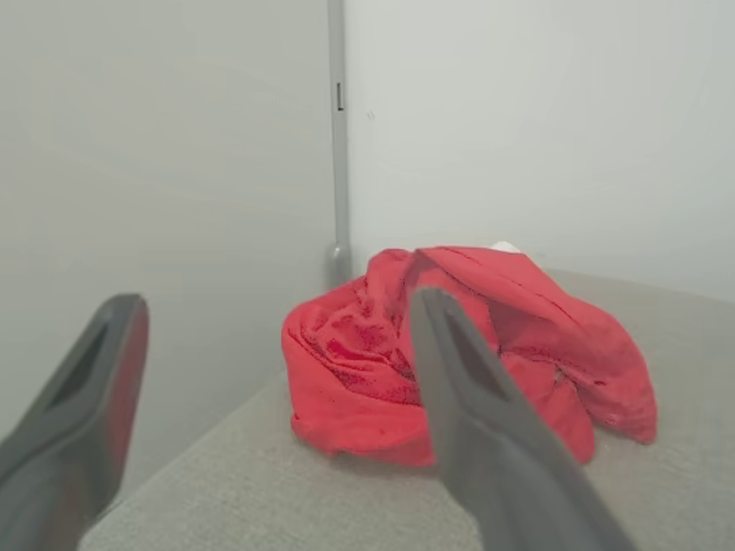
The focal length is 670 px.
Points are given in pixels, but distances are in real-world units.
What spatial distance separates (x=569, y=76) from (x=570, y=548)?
2.380 feet

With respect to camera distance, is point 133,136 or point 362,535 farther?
point 133,136

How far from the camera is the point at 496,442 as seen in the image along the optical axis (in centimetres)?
7.8

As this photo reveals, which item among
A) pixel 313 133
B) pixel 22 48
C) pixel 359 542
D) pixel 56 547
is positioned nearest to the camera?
pixel 56 547

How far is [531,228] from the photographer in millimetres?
810

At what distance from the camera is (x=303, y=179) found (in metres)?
0.848

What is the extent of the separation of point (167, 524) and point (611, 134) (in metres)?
0.604

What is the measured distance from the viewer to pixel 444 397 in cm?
9.0

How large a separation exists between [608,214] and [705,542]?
516 millimetres

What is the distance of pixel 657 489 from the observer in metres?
0.322

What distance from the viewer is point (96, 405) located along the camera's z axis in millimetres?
81

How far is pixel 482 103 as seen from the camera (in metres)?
0.785

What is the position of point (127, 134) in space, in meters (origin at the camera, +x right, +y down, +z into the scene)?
(-0.222, -0.131, 0.597)

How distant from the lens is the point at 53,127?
533 mm

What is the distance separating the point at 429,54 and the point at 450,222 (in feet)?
0.691

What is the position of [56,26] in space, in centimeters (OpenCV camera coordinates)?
(-25.2, -20.3, 51.3)

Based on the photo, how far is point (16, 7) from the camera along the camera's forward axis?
480mm

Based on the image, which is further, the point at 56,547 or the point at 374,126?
the point at 374,126

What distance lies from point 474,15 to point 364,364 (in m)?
0.531

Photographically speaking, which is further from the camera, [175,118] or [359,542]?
[175,118]

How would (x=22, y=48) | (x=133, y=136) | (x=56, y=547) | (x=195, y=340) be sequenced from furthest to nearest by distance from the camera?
(x=195, y=340) → (x=133, y=136) → (x=22, y=48) → (x=56, y=547)

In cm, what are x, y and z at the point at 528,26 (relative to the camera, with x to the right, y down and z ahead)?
(17.4, -27.0, 72.7)

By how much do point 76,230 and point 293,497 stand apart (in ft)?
1.202
